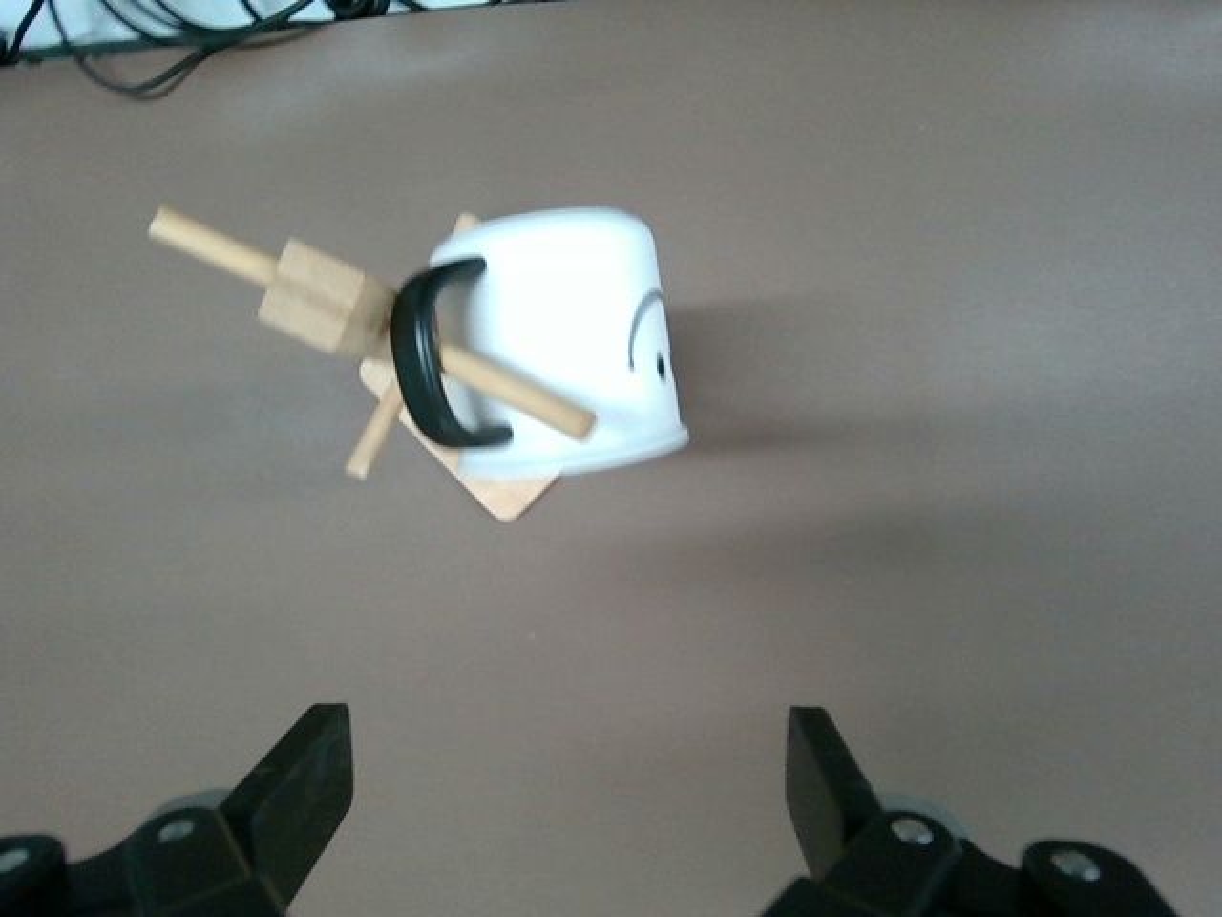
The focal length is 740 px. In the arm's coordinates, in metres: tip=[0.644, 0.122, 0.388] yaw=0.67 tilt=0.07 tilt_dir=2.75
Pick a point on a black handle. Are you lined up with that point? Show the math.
Black handle: pixel (413, 339)
Where the gripper would land: (623, 535)
Gap right in the picture ~ -0.054 m
Gap up in the picture ~ 0.100 m
Picture right, in the arm's axes = (cos(yaw), sin(yaw)) = (cos(0.67), sin(0.67)) = (0.784, 0.621)
Picture up, in the arm's axes = (-sin(yaw), cos(yaw)) = (-0.621, 0.784)
Move = gap right * picture right + gap up * picture up = -0.054 * (0.784, 0.621) + 0.100 * (-0.621, 0.784) = (-0.104, 0.045) m
New position = tip + move = (0.644, 0.122) + (-0.104, 0.045) = (0.540, 0.167) m
Distance to move = sqrt((-0.104)**2 + 0.045**2) = 0.113 m
Lined up (within 0.02 m)? 0.113 >= 0.02, so no
